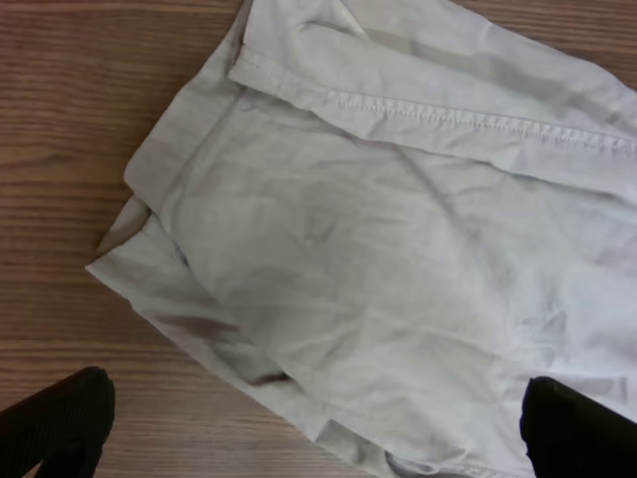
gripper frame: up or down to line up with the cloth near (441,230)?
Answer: Go down.
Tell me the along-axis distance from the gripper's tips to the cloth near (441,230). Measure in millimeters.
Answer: 195 millimeters from the fingertips.
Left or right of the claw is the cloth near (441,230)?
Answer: Right, I think.
